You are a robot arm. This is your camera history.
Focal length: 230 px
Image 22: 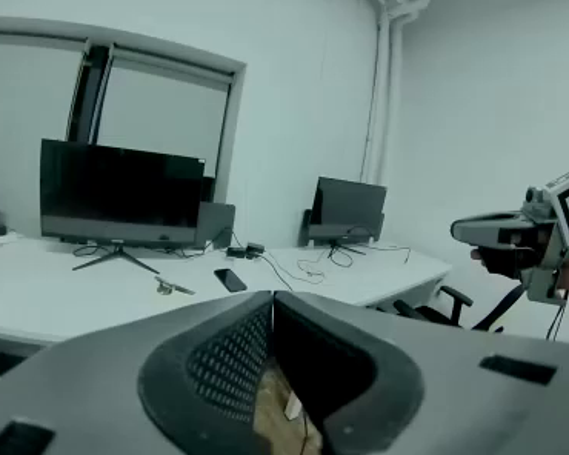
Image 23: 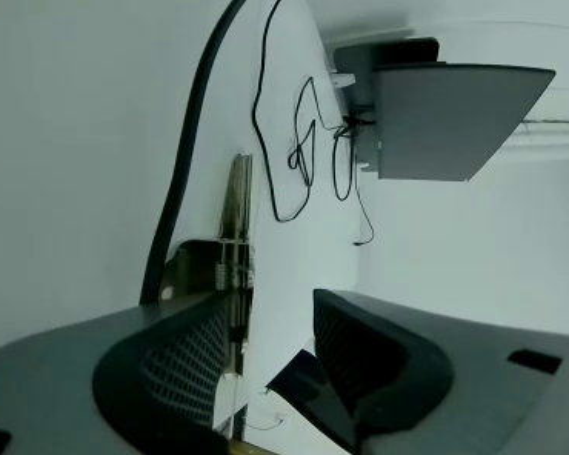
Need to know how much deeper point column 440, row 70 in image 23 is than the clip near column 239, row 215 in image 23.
148 millimetres

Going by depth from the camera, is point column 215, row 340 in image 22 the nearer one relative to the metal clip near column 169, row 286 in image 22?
Yes

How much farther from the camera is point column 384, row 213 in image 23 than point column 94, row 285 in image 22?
584 millimetres

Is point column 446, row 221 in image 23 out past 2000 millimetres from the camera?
No

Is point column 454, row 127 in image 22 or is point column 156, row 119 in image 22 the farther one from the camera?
Point column 454, row 127 in image 22

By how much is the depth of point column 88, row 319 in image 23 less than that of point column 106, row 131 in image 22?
864 millimetres

